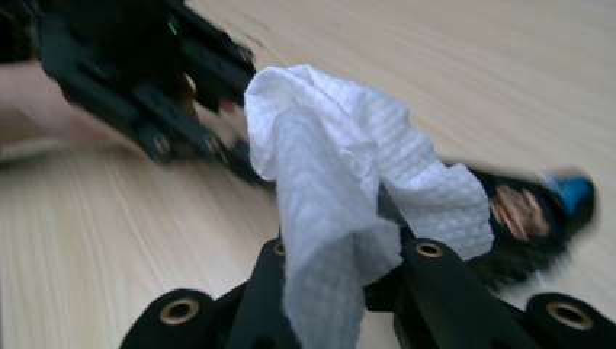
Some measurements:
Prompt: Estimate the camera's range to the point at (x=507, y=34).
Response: 28.7 cm

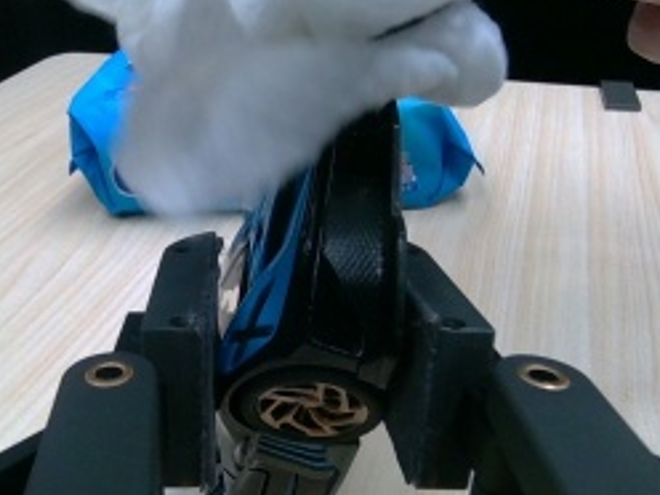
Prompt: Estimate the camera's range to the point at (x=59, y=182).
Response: 35.3 cm

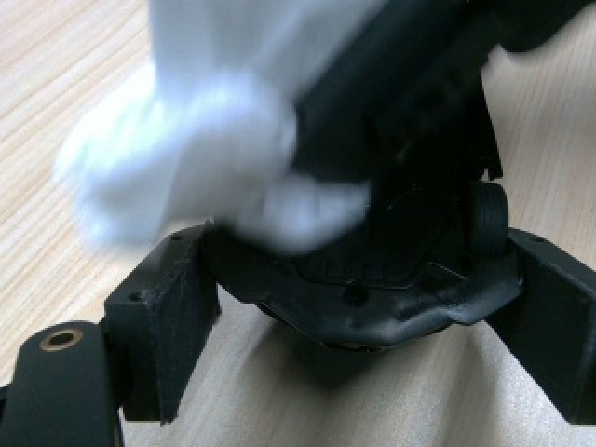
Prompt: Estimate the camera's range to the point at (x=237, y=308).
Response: 12.3 cm

